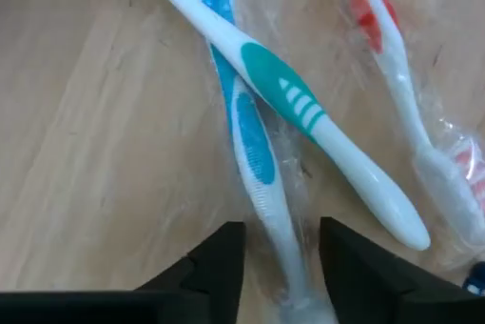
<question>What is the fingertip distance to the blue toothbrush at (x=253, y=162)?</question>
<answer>0.037 meters</answer>
